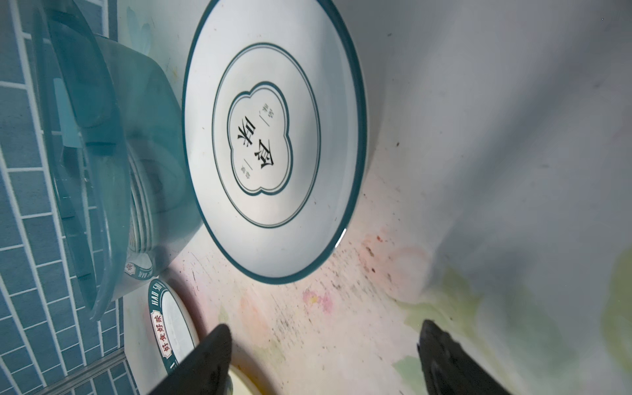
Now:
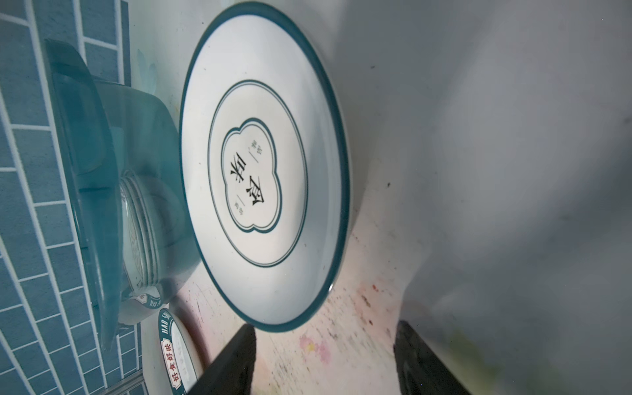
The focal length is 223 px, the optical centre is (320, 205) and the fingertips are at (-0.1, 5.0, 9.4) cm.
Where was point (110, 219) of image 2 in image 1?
[118, 177]
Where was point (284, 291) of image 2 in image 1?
[291, 248]
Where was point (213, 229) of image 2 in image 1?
[216, 194]
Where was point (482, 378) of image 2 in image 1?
[468, 306]
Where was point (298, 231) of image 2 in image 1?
[308, 191]
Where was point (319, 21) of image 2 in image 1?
out of view
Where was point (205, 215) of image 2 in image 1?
[208, 180]
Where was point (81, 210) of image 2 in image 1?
[86, 166]
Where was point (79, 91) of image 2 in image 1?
[78, 42]
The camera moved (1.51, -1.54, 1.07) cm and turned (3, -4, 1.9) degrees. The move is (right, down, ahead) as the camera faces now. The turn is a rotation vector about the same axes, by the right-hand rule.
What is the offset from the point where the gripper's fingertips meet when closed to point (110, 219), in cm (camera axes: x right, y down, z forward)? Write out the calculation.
Same point in image 1: (118, 177)
Lens distortion: small
With the camera's turn undone = (118, 177) rotated by (-3, 4, -1.9) degrees = (145, 196)
Parallax in x = 145 - 110 = 35 px
Pixels from centre = 145 - 320 = -175 px
Depth = (focal length × move right - pixels from centre × move ahead) / parallax = (223 × 1.51 - (-175) × 1.07) / 35 = (336.73 - (-187.25)) / 35 = 523.98 / 35 = 15.0 cm
Right of the camera ≈ -14.2 cm
Down from the camera ≈ 0.8 cm
Offset = (right, down, depth) - fingertips = (-14.2, 0.8, 15.0) - (-0.1, 5.0, 9.4) = (-14.1, -4.2, 5.6) cm
Is that point where the fingertips would close? no
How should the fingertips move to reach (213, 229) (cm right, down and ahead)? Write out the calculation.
Same point in image 1: (216, 194)
Lens distortion: small
With the camera's turn undone = (216, 194) rotated by (-3, 4, -1.9) degrees = (234, 209)
Parallax in x = 234 - 213 = 21 px
Pixels from centre = 234 - 320 = -86 px
Depth = (focal length × move right - pixels from centre × move ahead) / parallax = (223 × 1.51 - (-86) × 1.07) / 21 = (336.73 - (-92.02)) / 21 = 428.75 / 21 = 20.4 cm
Right of the camera = (x - centre x) × depth / focal length = (213 - 320) × 20.4 / 223 = -9.8 cm
Down from the camera = (y - centre y) × depth / focal length = (229 - 205) × 20.4 / 223 = 2.2 cm
Offset = (right, down, depth) - fingertips = (-9.8, 2.2, 20.4) - (-0.1, 5.0, 9.4) = (-9.7, -2.8, 11.0) cm
Is that point where the fingertips would close? no
